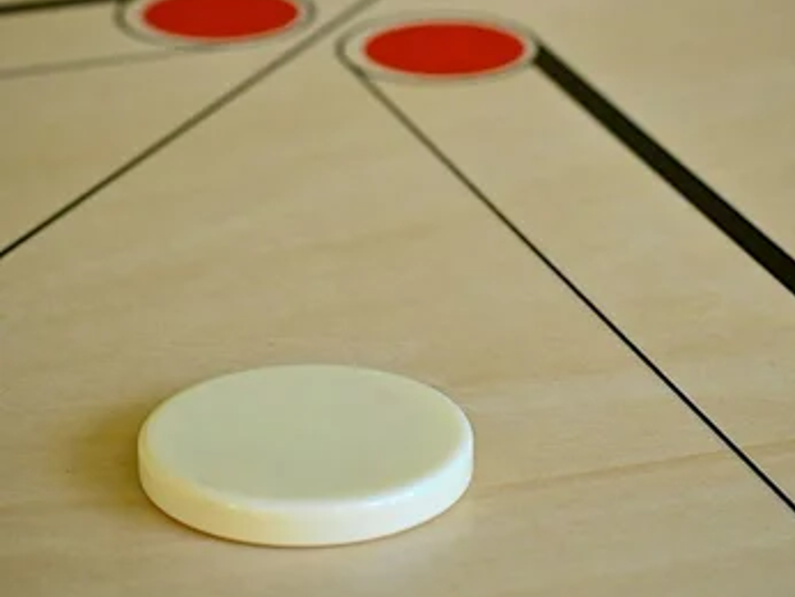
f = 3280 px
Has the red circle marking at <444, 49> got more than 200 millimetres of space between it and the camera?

Yes

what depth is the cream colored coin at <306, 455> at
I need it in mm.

Maybe 411 millimetres.

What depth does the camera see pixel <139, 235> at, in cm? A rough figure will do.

Close to 47 centimetres.

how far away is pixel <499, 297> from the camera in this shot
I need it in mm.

The depth is 452 millimetres.

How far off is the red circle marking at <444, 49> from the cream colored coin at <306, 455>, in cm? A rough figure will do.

About 13 centimetres.

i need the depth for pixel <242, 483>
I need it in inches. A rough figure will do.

16 inches or so.

